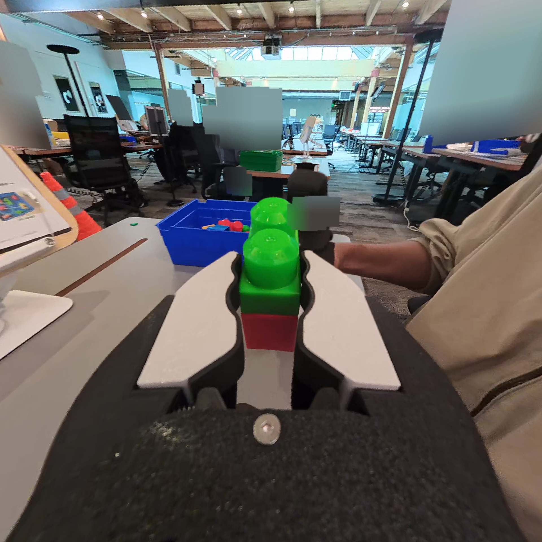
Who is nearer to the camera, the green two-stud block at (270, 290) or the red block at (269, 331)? the green two-stud block
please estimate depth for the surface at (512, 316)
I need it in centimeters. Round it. about 24 centimeters
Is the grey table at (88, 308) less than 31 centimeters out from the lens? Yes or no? no
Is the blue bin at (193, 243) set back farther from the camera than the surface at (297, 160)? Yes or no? no
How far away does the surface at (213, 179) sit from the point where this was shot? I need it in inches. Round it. about 89 inches
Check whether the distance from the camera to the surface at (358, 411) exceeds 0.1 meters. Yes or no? no
